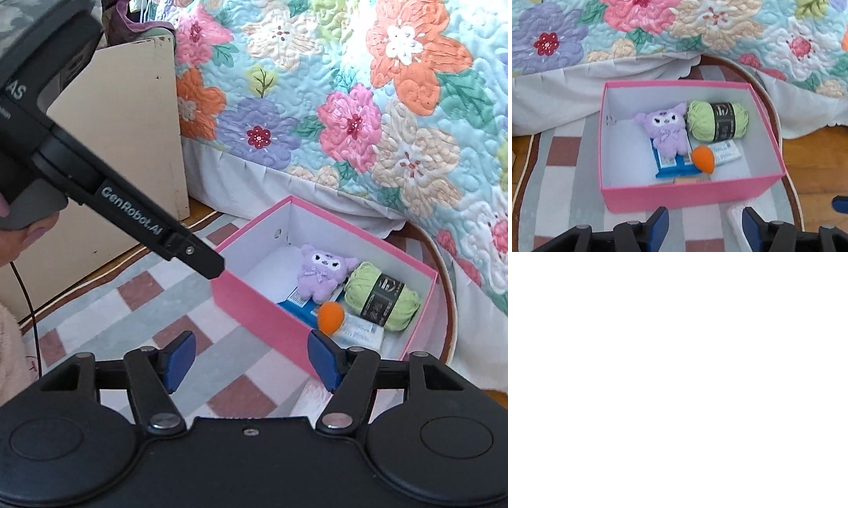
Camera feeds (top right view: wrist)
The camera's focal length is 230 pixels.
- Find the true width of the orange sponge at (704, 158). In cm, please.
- 3.8 centimetres
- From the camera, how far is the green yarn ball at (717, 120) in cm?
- 43.6 centimetres
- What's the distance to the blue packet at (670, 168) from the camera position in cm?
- 40.8 centimetres
